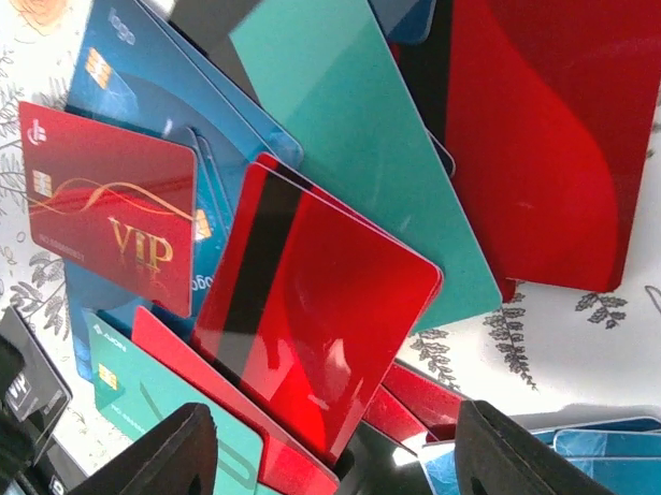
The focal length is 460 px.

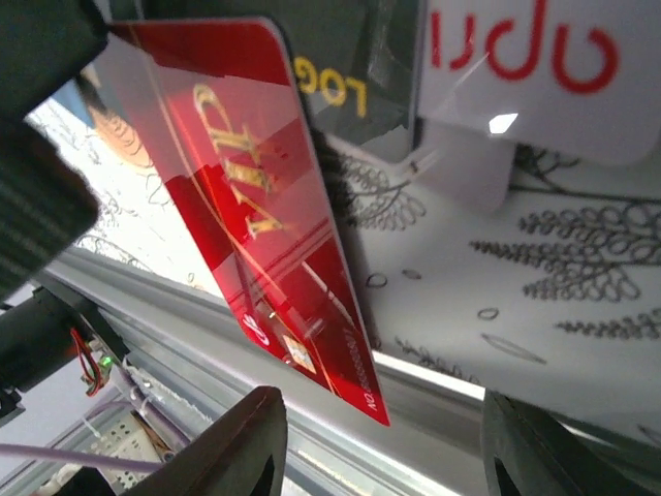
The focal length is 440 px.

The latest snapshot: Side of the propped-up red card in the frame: left.
